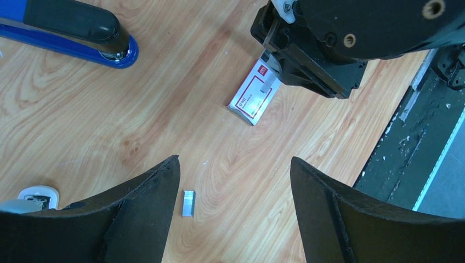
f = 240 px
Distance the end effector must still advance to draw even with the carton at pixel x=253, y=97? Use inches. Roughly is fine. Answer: 5 in
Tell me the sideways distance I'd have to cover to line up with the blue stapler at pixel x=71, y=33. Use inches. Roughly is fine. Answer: left by 5 in
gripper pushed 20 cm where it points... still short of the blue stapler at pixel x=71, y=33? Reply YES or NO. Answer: NO
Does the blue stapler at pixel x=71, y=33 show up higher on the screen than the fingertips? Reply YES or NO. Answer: YES
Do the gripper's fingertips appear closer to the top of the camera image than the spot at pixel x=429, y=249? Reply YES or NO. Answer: YES
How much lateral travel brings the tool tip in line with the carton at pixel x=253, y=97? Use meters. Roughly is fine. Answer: right by 0.02 m
